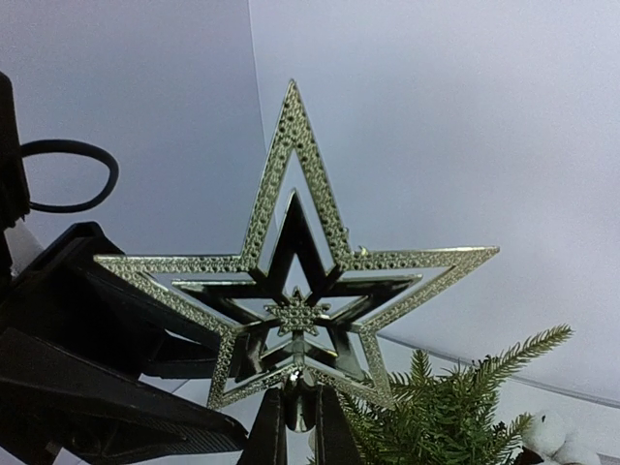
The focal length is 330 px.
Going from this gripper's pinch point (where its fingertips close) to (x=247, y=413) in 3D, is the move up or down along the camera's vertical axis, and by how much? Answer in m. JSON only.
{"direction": "down", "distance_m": 0.294}

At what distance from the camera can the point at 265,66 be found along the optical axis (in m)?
0.636

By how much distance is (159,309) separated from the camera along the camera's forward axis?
102 mm

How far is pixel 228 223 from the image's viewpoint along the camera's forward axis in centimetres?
68.1

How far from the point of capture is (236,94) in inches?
24.63

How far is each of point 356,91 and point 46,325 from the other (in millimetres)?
571

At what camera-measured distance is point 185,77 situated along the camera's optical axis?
1.717ft

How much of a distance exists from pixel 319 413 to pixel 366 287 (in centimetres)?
4.4

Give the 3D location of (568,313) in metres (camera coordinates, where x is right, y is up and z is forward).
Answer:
(0.473, -0.143, 0.453)

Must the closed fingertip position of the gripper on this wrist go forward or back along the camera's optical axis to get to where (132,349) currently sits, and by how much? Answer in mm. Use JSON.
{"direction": "forward", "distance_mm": 29}

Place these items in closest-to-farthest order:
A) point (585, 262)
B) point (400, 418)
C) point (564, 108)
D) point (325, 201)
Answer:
point (325, 201)
point (400, 418)
point (564, 108)
point (585, 262)

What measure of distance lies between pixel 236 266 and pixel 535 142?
0.497 meters

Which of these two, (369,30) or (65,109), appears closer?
(65,109)

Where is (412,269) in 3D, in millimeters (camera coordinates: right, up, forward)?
(36, -12, 105)

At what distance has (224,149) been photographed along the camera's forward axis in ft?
2.078

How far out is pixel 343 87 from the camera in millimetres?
561

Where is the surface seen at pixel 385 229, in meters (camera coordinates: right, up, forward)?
(0.159, 0.008, 0.634)

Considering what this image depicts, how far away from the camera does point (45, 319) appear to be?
0.091 metres

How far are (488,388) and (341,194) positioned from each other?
526 mm

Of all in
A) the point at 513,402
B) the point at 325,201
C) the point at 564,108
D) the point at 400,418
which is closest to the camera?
the point at 325,201

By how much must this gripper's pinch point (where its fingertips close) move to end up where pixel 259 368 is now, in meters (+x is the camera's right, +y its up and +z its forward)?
(-0.013, 0.009, 0.007)

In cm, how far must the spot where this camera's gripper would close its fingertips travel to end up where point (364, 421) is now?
14.4

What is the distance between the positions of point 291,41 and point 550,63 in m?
0.464

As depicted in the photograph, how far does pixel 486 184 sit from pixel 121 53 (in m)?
0.617

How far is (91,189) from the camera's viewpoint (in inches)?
17.06

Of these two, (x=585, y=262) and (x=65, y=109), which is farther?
(x=585, y=262)

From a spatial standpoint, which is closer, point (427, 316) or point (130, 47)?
point (130, 47)
